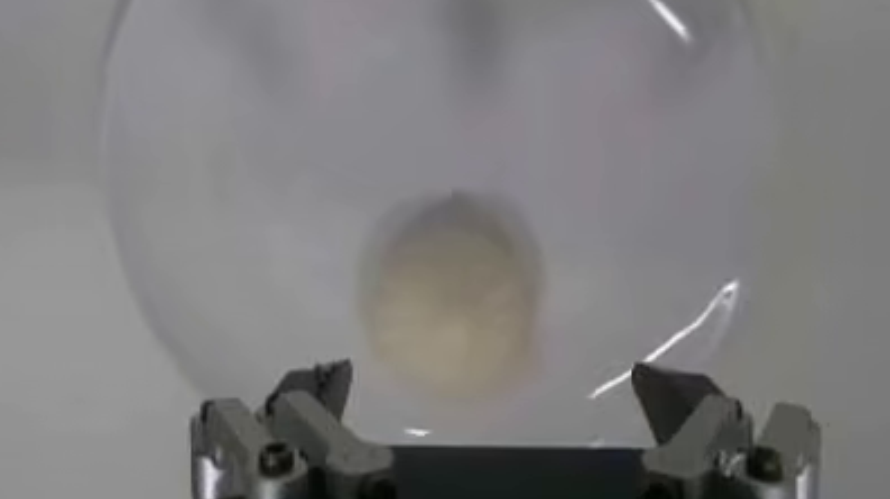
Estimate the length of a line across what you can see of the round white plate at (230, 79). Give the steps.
Real size ~ 33.4 cm
Edges: (104, 120), (774, 126)
Size in the image = sqrt((774 - 104)**2 + (126 - 120)**2) = 670 px
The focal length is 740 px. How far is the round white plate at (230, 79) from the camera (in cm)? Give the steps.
Depth = focal length * real size / size in the image = 740 * 33.4 / 670 = 36.9 cm
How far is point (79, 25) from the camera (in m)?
0.345
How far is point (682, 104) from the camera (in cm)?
38.5
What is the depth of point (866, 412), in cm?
41.1
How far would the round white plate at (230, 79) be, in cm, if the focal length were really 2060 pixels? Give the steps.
Depth = focal length * real size / size in the image = 2060 * 33.4 / 670 = 102.7 cm
